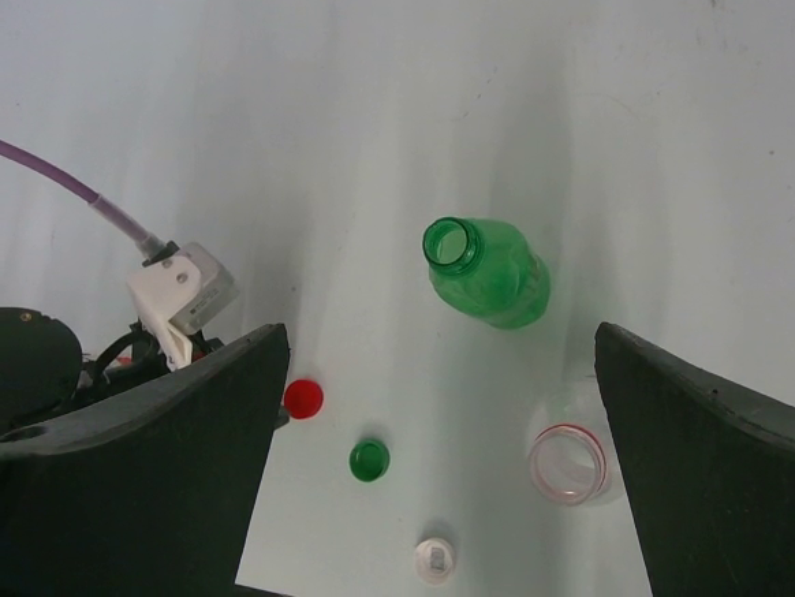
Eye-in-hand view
If the green cap at column 369, row 459 and the green bottle at column 486, row 272 swapped places, would the green cap at column 369, row 459 end up farther from the camera than it is now?
No
After turning the picture upside down, would the white cap at column 435, row 555 end up nearer the top edge than the red cap at column 305, row 398?
Yes
If this photo were rotated 90 degrees counterclockwise, would the green bottle at column 486, row 272 be below or above the red cap at column 305, row 398?
Above
A laser rangefinder at the camera fires one pulse that strikes both the green cap at column 369, row 459 and the green bottle at column 486, row 272. Does the reflection off the green cap at column 369, row 459 come back later?
Yes
Starting a slow upward pan at the bottom of the picture, which would a viewer see before the other: the green bottle at column 486, row 272 or the white cap at column 435, row 555?
The white cap
If I crop a thin strip at a time from the right side, which of the white cap at column 435, row 555 or the red cap at column 305, row 398 stays in the picture longer?
The red cap
